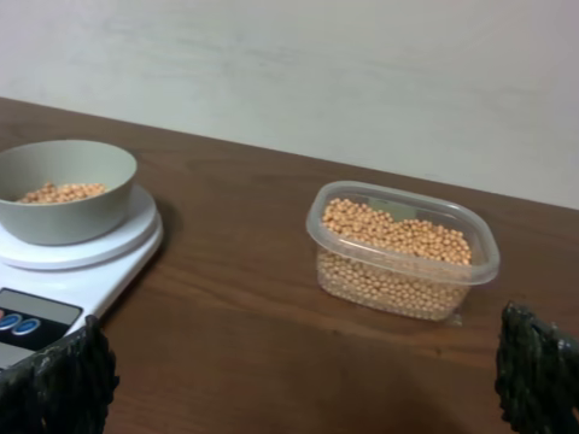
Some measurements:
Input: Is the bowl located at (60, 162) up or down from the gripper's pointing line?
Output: Down.
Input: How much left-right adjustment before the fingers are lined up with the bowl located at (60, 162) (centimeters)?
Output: Left 22.0 centimeters.
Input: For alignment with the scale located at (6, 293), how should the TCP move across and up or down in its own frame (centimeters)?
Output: Left 21.1 centimeters and down 9.9 centimeters.
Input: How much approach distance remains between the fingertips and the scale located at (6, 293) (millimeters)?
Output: 160 millimeters.
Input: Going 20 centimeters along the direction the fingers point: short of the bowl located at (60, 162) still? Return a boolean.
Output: True
